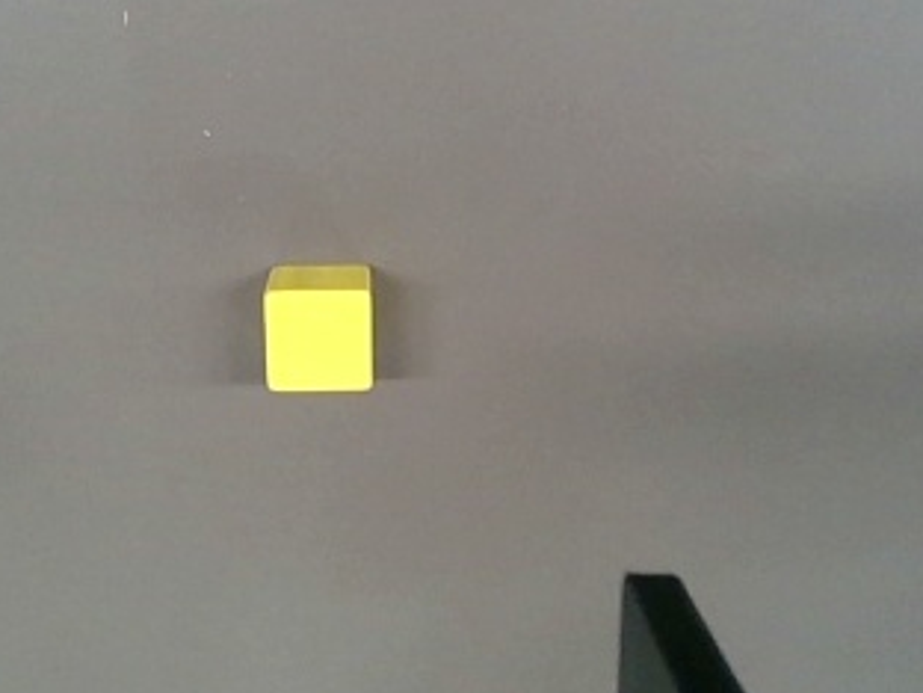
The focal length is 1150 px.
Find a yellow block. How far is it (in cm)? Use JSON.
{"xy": [315, 300], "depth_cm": 53.1}
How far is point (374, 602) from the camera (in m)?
0.617
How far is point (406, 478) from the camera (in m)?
0.603
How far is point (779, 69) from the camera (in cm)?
56.0
